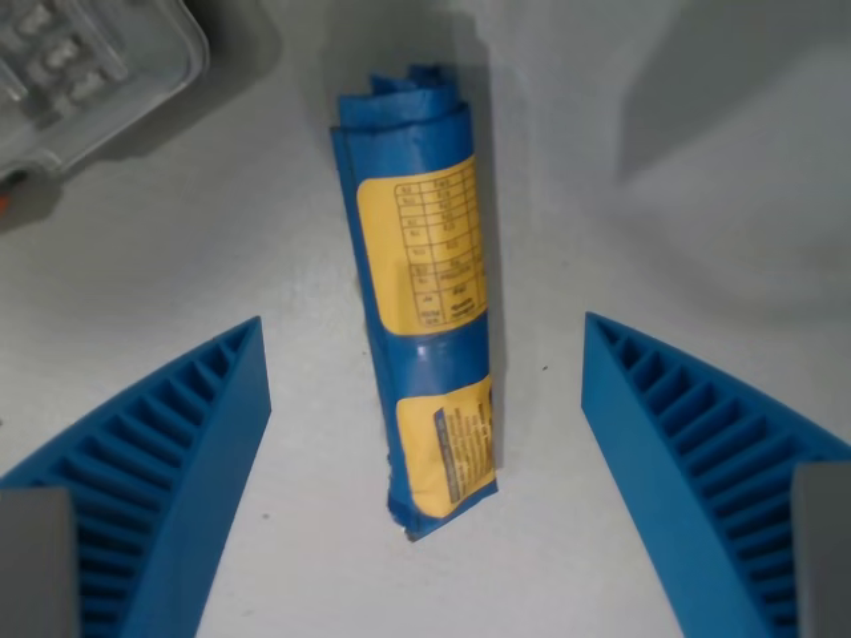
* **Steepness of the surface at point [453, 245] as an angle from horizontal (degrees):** 22
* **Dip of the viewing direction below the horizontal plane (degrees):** 65
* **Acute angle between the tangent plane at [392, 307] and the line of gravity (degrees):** 64
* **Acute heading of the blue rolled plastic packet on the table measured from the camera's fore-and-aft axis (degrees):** 5
